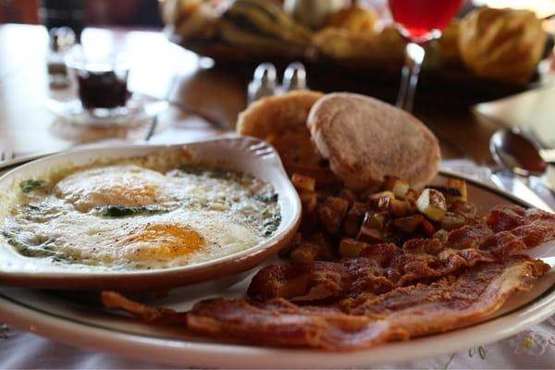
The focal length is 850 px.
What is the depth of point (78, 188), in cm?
60.5
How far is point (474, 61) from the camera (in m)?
0.914
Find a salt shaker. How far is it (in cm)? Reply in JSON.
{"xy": [58, 55], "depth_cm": 98.9}
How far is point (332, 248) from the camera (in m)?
0.617
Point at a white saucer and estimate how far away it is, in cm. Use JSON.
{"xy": [106, 116], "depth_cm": 85.5}
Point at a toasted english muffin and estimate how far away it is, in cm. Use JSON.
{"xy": [372, 141], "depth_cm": 66.7}
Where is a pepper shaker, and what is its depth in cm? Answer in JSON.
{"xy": [263, 82], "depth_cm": 91.0}
